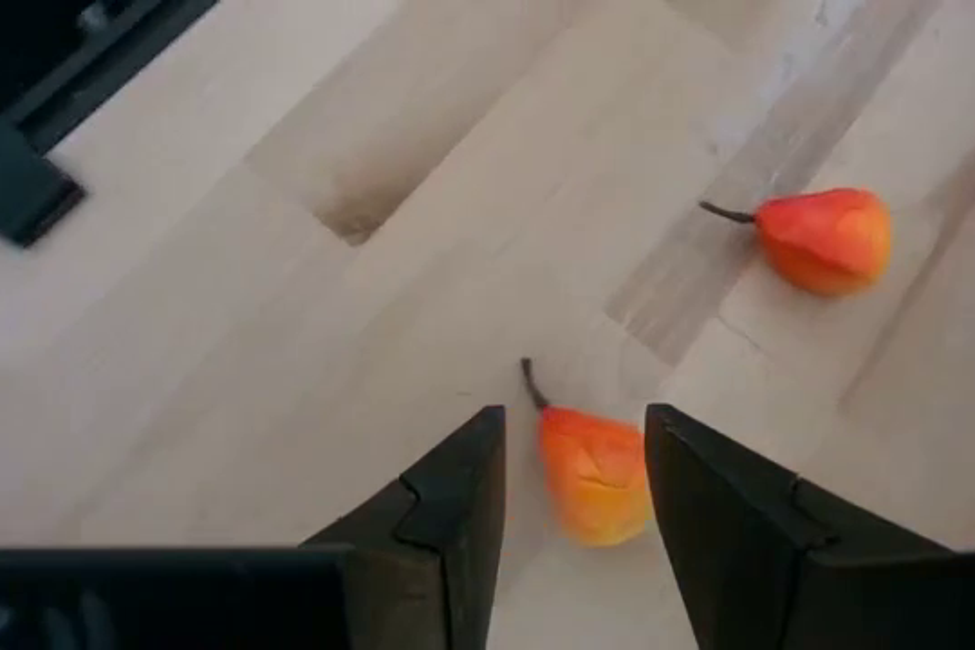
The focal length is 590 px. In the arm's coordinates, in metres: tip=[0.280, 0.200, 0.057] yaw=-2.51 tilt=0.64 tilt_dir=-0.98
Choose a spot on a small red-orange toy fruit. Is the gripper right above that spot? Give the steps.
Small red-orange toy fruit: at (826, 232)
Where the gripper would land: (555, 445)
Gap right in the image ≈ 0.074 m
Gap up in the image ≈ 0.057 m
Image right, in the arm's axes = (cos(yaw), sin(yaw)) = (cos(-2.51), sin(-2.51)) = (-0.807, -0.590)
Image up, in the arm's axes = (-sin(yaw), cos(yaw)) = (0.590, -0.807)
Move = gap right × image right + gap up × image up = 0.074 × (-0.807, -0.590) + 0.057 × (0.590, -0.807) = (-0.026, -0.090) m
Target = tip + move = (0.280, 0.200) + (-0.026, -0.090) = (0.254, 0.110) m
Distance to move = √((-0.026)² + (-0.090)²) = 0.094 m
Lined up (within 0.02 m)? 0.094 ≥ 0.02, so no
